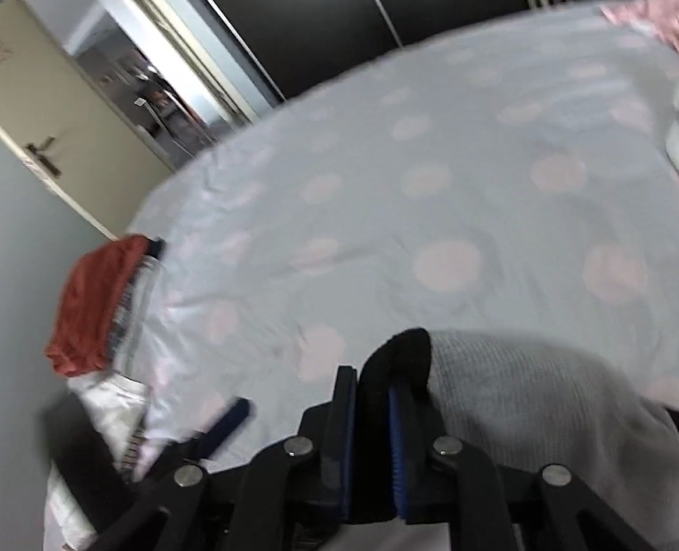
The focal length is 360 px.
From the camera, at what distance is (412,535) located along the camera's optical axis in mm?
240

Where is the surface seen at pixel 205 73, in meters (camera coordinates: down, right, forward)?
(-1.382, -0.941, 2.081)

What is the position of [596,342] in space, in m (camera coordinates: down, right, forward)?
(0.055, 0.214, 0.243)

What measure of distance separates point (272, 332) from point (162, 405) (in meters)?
0.23

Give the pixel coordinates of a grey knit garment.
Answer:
(549,406)

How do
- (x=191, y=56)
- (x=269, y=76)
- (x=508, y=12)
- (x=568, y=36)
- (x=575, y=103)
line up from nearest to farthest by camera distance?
(x=575, y=103), (x=568, y=36), (x=508, y=12), (x=269, y=76), (x=191, y=56)

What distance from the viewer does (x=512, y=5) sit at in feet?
3.56

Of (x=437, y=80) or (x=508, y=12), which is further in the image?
(x=508, y=12)

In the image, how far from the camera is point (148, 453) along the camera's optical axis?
44.4 cm

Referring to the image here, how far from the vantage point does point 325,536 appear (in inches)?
10.82

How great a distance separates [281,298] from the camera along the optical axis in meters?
0.47

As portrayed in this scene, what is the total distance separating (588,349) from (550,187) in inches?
7.69

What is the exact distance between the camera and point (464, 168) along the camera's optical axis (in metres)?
0.43

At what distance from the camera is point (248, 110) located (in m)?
1.56

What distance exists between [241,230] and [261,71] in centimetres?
127.0

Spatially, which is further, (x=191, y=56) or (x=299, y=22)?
(x=191, y=56)

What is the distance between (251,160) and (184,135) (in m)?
2.39

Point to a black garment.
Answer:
(396,355)

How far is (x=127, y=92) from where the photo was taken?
9.321ft
